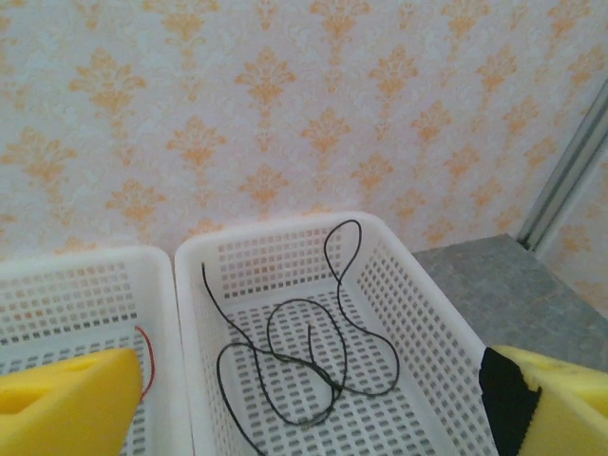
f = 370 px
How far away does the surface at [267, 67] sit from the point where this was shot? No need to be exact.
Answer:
Looks like 36 centimeters.
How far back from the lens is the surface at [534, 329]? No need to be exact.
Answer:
It's roughly 50 centimeters from the lens.
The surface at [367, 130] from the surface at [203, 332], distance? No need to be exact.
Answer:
My estimate is 29 centimeters.
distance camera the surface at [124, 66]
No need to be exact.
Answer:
It's roughly 32 centimeters from the lens.
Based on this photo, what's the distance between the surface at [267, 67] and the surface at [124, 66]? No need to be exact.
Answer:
They're about 13 centimeters apart.
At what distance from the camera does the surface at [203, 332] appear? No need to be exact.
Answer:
39 centimeters or so.
